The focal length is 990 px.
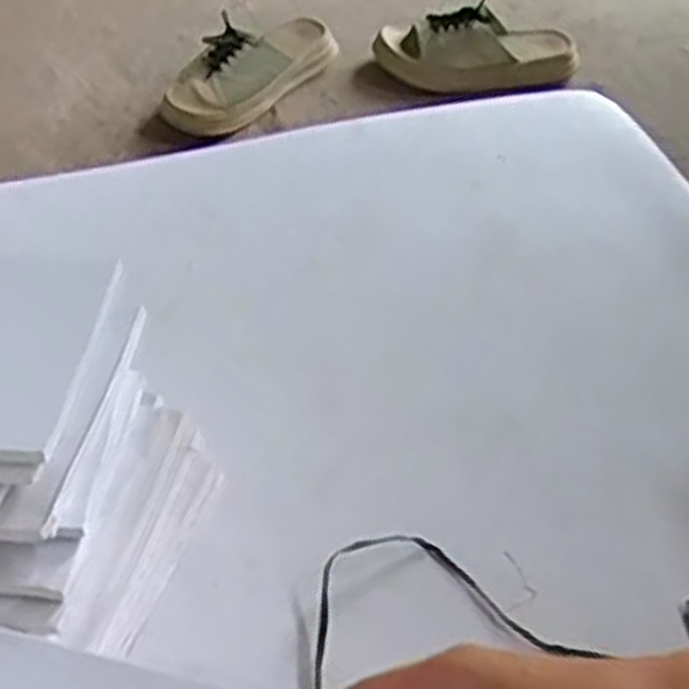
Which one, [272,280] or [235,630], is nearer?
[235,630]

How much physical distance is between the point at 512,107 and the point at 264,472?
49.1cm

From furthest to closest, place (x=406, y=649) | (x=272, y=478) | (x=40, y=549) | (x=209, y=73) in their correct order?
(x=209, y=73), (x=272, y=478), (x=406, y=649), (x=40, y=549)

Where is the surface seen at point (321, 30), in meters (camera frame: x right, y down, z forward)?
(-0.027, -0.377, 1.192)

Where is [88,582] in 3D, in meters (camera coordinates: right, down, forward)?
(-0.149, 0.138, 0.582)

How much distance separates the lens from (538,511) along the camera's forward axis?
686mm

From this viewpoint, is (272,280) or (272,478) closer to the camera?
(272,478)

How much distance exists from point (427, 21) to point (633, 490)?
67.4 cm

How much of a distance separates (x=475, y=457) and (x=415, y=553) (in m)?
0.101

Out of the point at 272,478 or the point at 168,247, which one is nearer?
the point at 272,478

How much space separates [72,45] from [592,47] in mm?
651

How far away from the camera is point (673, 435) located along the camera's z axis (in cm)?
73.2

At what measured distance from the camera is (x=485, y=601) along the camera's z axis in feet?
2.100

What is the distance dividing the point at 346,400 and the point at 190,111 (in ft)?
1.609

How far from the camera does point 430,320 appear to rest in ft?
2.612

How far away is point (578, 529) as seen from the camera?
2.242ft

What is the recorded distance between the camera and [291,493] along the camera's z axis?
706mm

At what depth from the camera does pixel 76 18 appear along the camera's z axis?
4.239 feet

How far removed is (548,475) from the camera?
707 mm

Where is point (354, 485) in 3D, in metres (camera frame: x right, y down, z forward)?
(0.007, 0.100, 0.702)

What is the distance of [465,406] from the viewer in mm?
757

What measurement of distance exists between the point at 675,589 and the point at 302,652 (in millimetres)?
252

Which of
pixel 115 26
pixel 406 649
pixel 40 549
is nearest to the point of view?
pixel 40 549
